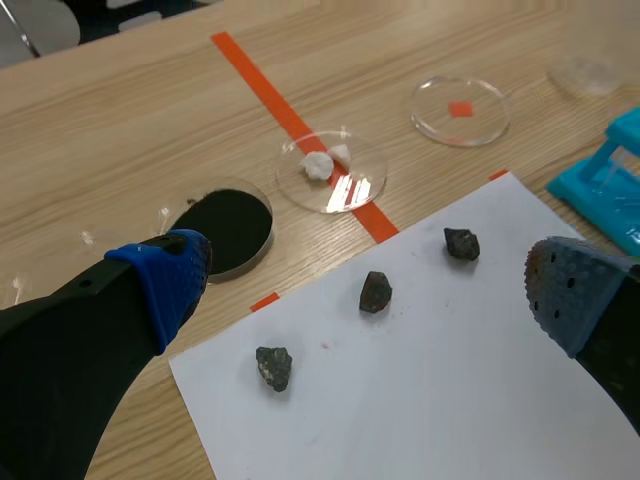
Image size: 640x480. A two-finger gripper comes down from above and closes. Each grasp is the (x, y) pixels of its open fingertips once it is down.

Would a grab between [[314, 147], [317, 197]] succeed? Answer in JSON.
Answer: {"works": true}

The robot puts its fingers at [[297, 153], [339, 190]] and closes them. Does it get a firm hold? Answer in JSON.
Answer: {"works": true}

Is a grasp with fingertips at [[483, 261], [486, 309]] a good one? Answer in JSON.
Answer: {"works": false, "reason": "slips"}

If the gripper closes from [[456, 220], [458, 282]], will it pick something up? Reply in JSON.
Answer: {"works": true}

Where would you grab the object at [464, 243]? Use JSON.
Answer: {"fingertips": [[457, 226], [458, 275]]}

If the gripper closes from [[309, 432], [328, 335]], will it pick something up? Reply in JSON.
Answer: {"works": false, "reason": "misses"}

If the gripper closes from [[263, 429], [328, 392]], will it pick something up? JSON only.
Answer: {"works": false, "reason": "misses"}

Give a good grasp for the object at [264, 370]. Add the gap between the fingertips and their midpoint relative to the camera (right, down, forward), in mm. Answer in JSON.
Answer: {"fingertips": [[245, 385], [307, 353]], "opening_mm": 42, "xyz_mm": [-28, 74, 239]}

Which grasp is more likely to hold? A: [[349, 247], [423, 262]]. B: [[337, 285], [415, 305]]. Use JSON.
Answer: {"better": "B", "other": "misses"}

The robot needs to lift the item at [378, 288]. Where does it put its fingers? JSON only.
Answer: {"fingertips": [[347, 285], [405, 306]]}

